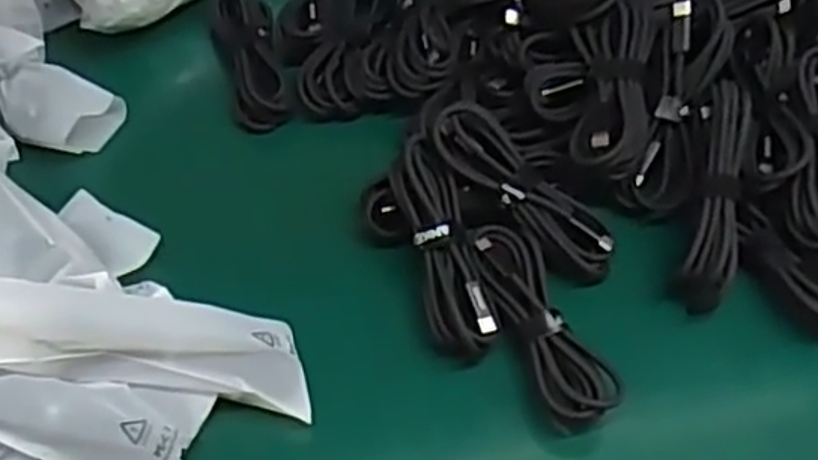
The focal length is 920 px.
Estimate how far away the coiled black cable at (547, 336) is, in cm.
45.3
